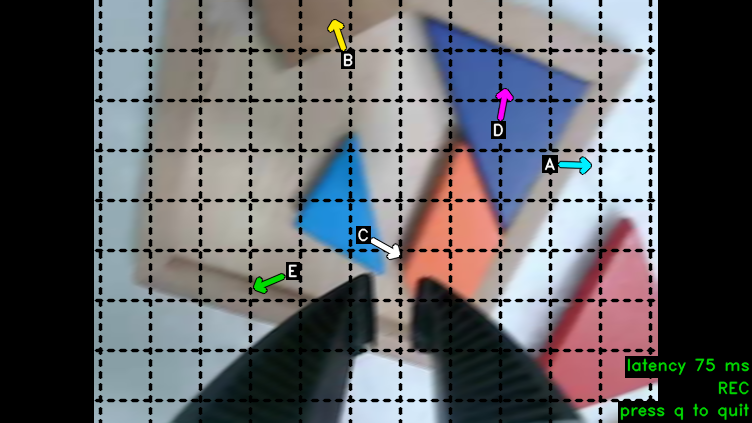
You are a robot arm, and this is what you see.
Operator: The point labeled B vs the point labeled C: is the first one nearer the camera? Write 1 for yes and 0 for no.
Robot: 1
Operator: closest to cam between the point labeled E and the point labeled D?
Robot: The point labeled D.
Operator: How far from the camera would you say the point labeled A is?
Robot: About 14.9 centimetres.
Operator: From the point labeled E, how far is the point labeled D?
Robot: About 10.4 centimetres.
